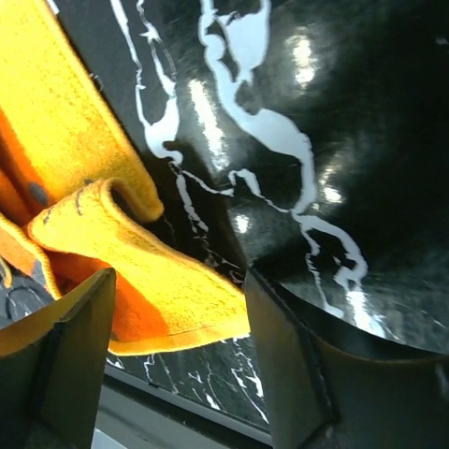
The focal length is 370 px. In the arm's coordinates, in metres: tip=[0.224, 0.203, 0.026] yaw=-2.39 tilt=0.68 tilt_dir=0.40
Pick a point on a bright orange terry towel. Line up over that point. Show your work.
Bright orange terry towel: at (10, 166)
Spot straight below the gripper: (190, 266)
Error right in the image ~ -0.134 m
Error up in the image ~ 0.005 m
Image right, in the arm's axes = (cos(yaw), sin(yaw)) = (cos(-2.39), sin(-2.39)) = (-0.731, -0.683)
Image up, in the arm's axes = (-sin(yaw), cos(yaw)) = (0.683, -0.731)
Move = error right * image right + error up * image up = -0.134 * (-0.731, -0.683) + 0.005 * (0.683, -0.731) = (0.101, 0.088) m
New position = tip + move = (0.224, 0.203) + (0.101, 0.088) = (0.325, 0.291) m
Length of the move = sqrt(0.101**2 + 0.088**2) = 0.134 m
Lined up before moving (within 0.02 m)? 0.134 >= 0.02, so no
